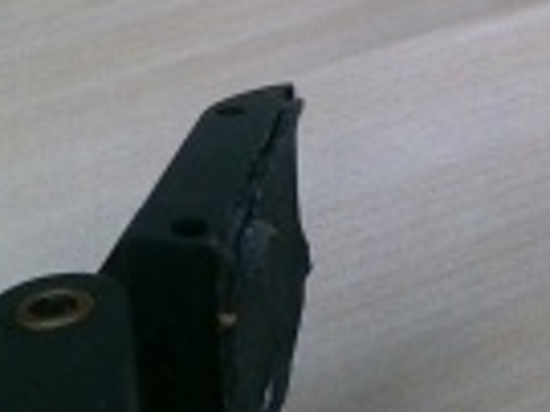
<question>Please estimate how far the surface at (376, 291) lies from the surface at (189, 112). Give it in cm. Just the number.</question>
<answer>5</answer>
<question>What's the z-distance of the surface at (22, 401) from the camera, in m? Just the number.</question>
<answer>0.06</answer>
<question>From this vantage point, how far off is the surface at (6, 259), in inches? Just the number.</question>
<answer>6</answer>
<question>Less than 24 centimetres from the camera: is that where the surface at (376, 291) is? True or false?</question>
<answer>true</answer>
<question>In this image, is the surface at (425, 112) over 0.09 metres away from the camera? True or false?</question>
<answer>true</answer>
